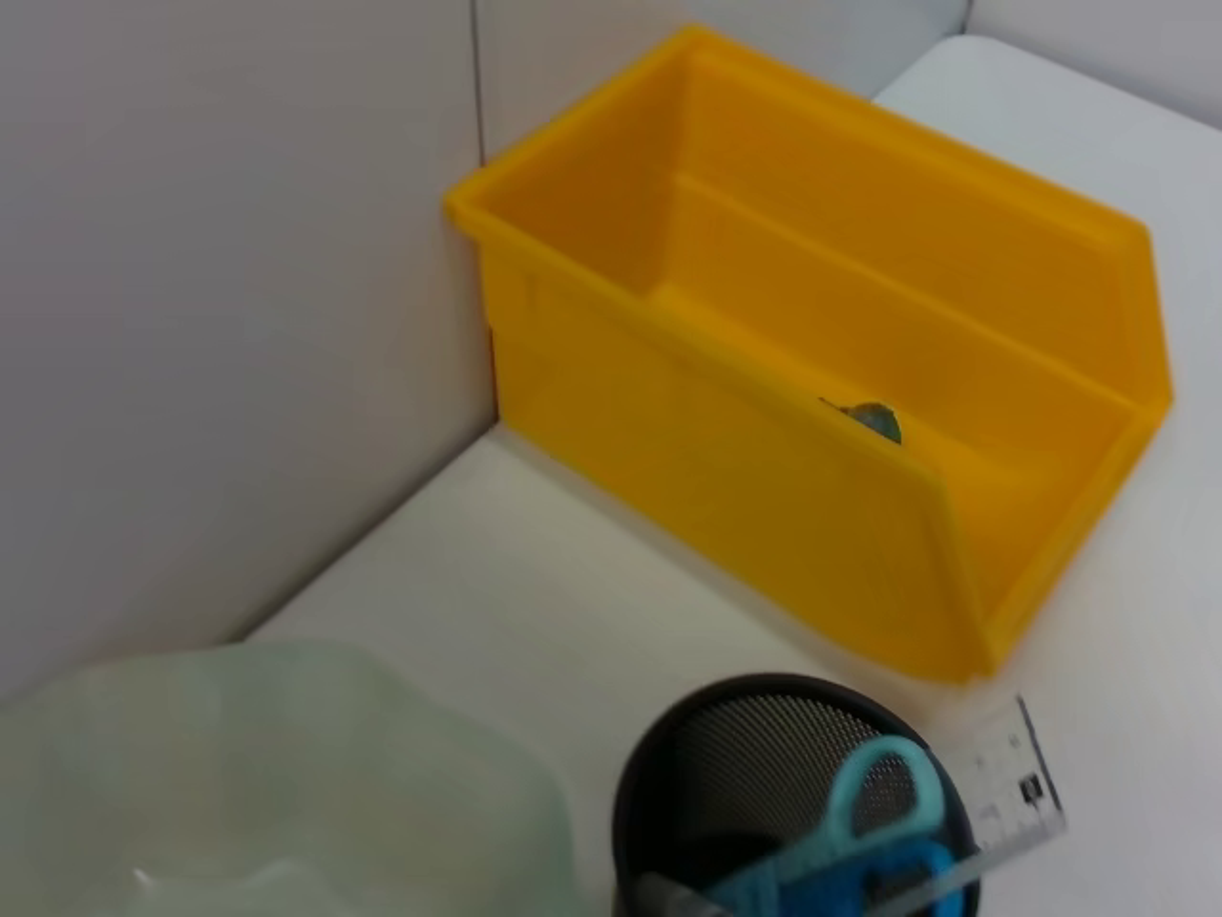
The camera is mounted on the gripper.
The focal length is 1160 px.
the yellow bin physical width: 8.9 inches
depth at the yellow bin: 19.2 inches
